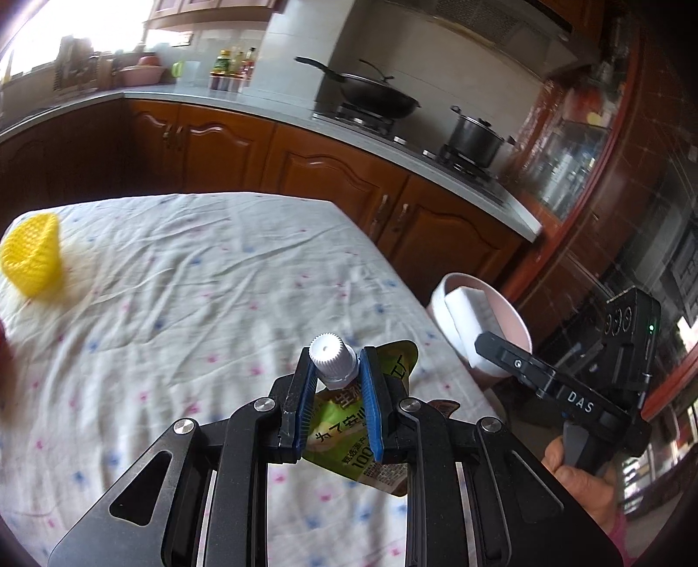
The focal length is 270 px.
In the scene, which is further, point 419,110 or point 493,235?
point 419,110

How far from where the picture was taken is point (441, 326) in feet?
1.185

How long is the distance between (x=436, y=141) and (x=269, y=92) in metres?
0.808

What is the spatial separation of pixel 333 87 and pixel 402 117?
0.323 metres

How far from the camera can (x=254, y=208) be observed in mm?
413

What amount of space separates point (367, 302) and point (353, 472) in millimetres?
256

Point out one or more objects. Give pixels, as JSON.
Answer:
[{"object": "green pouch", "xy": [367, 454]}]

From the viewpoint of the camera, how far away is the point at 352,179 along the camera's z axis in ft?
2.603

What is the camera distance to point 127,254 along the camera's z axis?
258mm

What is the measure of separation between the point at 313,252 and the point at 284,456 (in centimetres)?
33.1

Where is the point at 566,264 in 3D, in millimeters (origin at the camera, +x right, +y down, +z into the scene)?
(694, -67, 585)

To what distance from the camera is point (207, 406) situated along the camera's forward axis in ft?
0.603

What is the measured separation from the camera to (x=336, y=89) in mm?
927

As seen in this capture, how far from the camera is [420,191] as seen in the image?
2.490 feet

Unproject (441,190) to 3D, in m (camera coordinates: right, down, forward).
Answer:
(0.320, -0.292, 0.737)

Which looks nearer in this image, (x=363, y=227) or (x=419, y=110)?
(x=363, y=227)

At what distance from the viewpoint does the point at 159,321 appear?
219 mm

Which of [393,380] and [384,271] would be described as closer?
[393,380]
